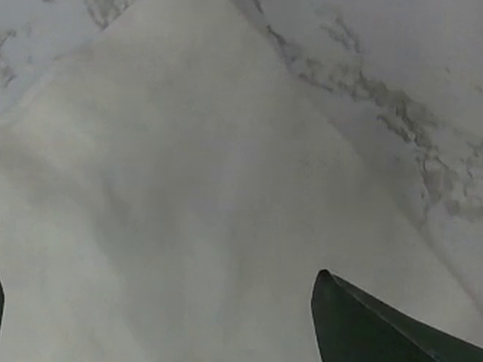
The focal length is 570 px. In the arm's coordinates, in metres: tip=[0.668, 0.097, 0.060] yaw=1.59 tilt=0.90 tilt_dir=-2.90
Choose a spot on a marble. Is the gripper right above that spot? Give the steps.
Marble: pixel (446, 3)
Going straight down, the gripper lands at: (189, 274)
Error right in the picture ≈ 0.078 m
Error up in the picture ≈ 0.080 m
Picture right, in the arm's axes = (cos(yaw), sin(yaw)) = (cos(1.59), sin(1.59)) = (-0.019, 1.000)
Picture up, in the arm's axes = (-sin(yaw), cos(yaw)) = (-1.000, -0.019)
Move = error right × picture right + error up × picture up = 0.078 × (-0.019, 1.000) + 0.080 × (-1.000, -0.019) = (-0.081, 0.076) m
Target = tip + move = (0.668, 0.097) + (-0.081, 0.076) = (0.587, 0.173) m
Length of the move = √((-0.081)² + 0.076²) = 0.111 m
Lined up (within 0.02 m)? 0.111 ≥ 0.02, so no
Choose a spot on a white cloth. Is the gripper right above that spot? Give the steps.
White cloth: pixel (159, 203)
Going straight down, the gripper lands at: (189, 274)
Error right in the picture ≈ -0.010 m
Error up in the picture ≈ 0.023 m
Picture right, in the arm's axes = (cos(yaw), sin(yaw)) = (cos(1.59), sin(1.59)) = (-0.019, 1.000)
Picture up, in the arm's axes = (-sin(yaw), cos(yaw)) = (-1.000, -0.019)
Move = error right × picture right + error up × picture up = -0.010 × (-0.019, 1.000) + 0.023 × (-1.000, -0.019) = (-0.023, -0.010) m
Target = tip + move = (0.668, 0.097) + (-0.023, -0.010) = (0.645, 0.087) m
Length of the move = √((-0.023)² + (-0.010)²) = 0.025 m
Lined up (within 0.02 m)? 0.025 ≥ 0.02, so no
